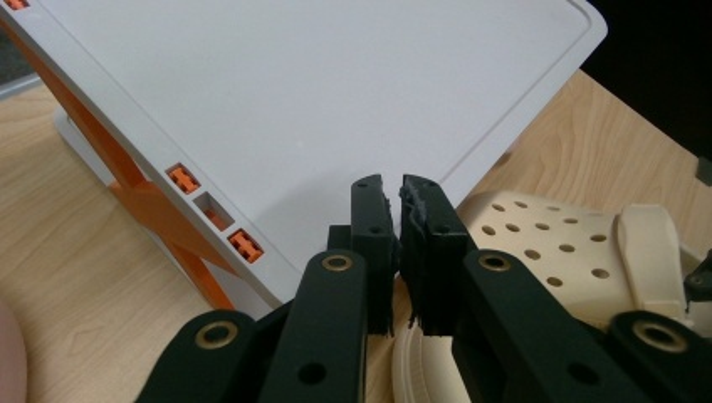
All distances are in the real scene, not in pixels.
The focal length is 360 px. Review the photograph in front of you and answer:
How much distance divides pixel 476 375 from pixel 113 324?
9.42 inches

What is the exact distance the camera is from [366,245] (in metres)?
0.08

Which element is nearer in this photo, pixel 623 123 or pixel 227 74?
pixel 227 74

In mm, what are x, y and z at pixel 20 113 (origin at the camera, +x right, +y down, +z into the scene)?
(-253, -66, 274)

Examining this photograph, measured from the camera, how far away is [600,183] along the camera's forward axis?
0.40 meters

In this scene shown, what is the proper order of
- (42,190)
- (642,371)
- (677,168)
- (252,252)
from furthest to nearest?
(677,168), (42,190), (252,252), (642,371)

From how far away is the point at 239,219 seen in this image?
0.332 ft

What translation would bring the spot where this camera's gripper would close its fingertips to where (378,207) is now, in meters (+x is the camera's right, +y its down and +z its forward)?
(-0.005, -0.005, -0.026)

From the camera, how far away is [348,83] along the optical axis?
13.7 cm

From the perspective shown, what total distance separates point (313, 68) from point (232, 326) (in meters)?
0.10

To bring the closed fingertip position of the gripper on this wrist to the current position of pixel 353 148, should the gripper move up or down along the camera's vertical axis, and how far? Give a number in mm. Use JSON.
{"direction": "up", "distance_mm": 24}

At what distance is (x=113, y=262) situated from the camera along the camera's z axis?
0.24 meters

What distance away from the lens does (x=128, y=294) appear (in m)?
0.24

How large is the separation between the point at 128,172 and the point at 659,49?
64.0cm

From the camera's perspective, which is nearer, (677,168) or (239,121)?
(239,121)

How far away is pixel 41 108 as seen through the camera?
280 millimetres

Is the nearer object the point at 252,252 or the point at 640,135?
the point at 252,252

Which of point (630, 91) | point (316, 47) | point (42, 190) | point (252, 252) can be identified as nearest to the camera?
point (252, 252)

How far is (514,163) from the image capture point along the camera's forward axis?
380 mm

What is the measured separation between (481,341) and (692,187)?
53.4 centimetres

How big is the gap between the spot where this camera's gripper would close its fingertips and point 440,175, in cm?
2.5

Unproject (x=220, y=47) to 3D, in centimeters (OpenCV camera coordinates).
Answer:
(-4.7, -5.4, 12.8)

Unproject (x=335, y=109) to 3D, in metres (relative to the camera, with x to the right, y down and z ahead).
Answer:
(-0.007, -0.032, 0.130)

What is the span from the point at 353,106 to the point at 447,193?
0.05 m

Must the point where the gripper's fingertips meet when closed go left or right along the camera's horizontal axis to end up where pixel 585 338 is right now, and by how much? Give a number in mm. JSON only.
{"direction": "right", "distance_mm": 24}

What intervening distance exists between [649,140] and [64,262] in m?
0.62

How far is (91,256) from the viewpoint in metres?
0.24
